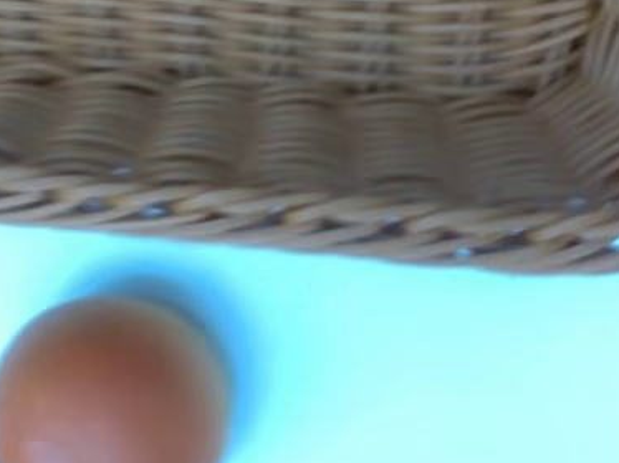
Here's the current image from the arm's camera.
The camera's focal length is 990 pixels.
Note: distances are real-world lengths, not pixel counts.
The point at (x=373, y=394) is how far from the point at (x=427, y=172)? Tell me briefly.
Roughly 10.3 centimetres in a straight line.
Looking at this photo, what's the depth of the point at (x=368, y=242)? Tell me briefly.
21.4 centimetres from the camera.
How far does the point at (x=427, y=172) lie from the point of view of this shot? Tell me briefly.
Close to 22.9 centimetres.
